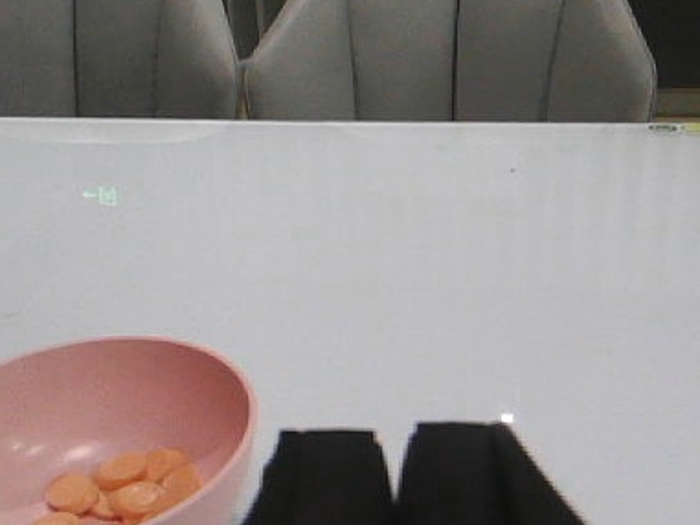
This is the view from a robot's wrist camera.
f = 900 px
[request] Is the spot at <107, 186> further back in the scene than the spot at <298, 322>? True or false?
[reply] True.
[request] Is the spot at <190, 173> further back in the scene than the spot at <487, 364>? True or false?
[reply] True.
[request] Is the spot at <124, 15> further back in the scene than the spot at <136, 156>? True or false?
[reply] True.
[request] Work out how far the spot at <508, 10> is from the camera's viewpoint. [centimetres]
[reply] ~108.8 centimeters.
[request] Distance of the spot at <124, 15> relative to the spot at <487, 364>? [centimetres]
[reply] ~85.2 centimeters.
